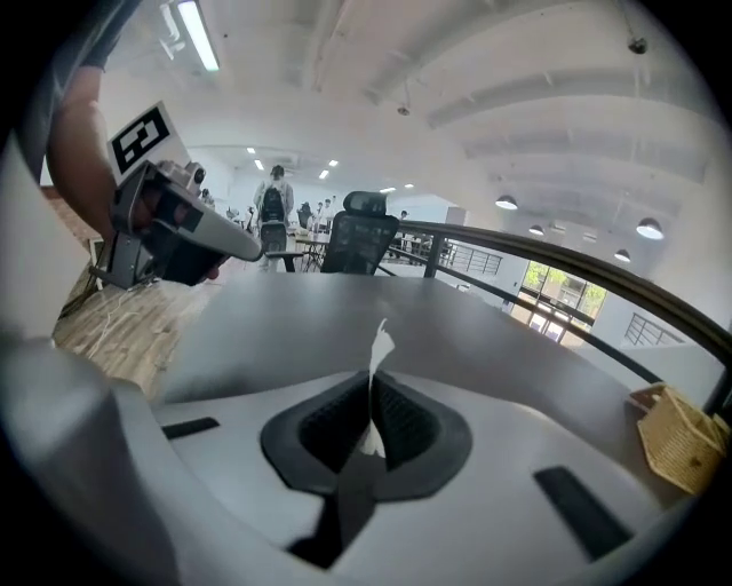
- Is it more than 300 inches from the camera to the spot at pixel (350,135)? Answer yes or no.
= No.
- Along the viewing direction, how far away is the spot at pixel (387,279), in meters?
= 0.642
